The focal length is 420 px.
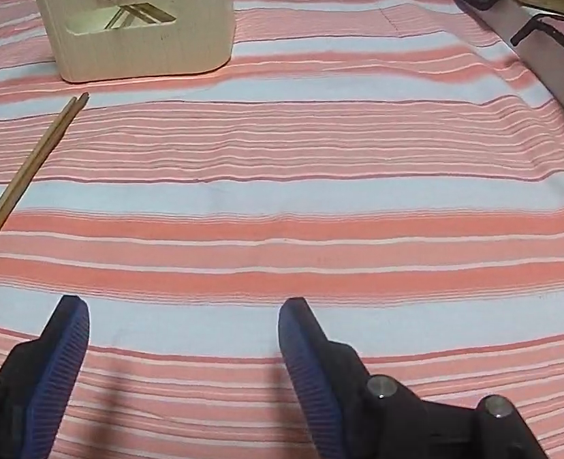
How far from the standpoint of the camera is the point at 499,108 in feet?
0.927

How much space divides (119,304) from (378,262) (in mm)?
123

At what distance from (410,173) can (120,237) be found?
0.168m

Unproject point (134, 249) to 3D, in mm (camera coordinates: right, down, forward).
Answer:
(-74, 11, 202)

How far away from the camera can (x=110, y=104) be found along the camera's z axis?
0.947 ft

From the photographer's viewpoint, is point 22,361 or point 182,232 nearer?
point 22,361

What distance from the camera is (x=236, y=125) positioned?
0.887 ft

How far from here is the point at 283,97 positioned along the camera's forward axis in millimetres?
294

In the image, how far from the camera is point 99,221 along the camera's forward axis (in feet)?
0.698

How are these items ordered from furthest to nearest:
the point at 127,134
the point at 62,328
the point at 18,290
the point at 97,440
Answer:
1. the point at 127,134
2. the point at 18,290
3. the point at 97,440
4. the point at 62,328

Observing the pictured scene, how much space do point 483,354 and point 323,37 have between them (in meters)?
0.304

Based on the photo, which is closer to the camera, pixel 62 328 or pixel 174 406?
pixel 62 328

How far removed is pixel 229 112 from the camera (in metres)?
0.280

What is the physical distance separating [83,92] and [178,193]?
150 mm

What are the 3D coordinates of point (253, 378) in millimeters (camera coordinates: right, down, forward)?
(-9, 60, 161)

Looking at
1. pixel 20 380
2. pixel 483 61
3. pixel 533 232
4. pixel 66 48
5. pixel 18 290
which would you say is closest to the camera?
pixel 20 380

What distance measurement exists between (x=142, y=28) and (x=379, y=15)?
252 millimetres

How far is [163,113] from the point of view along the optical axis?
0.277 m

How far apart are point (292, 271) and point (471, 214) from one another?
108 mm

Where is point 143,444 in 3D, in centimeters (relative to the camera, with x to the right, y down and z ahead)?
(-4.8, 8.4, 13.9)

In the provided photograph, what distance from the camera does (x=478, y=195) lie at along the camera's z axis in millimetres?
227

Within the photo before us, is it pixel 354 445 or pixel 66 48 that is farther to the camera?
pixel 66 48

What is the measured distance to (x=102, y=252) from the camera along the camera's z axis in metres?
0.200
